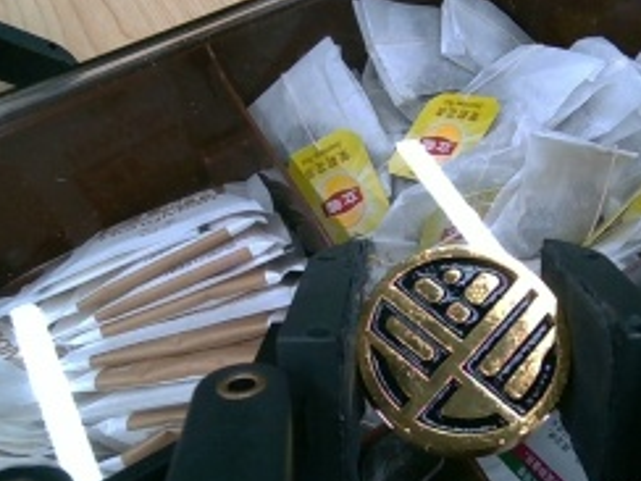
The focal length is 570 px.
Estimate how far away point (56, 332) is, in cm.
14.7
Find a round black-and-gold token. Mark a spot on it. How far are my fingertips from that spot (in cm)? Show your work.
Where the fingertips would meet: at (448, 277), depth: about 11.2 cm
Round black-and-gold token: at (463, 358), depth: about 8.4 cm
Ahead = object depth - fingertip depth = 8.4 - 11.2 = -2.8 cm
Right of the fingertips: about 0.0 cm
Down from the fingertips: about 1.0 cm
Distance = sqrt(ahead^2 + right^2 + down^2) = sqrt((-2.8)^2 + 0.0^2 + 1.0^2) = 3.0 cm
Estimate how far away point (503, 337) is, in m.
0.086
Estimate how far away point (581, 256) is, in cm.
9.5
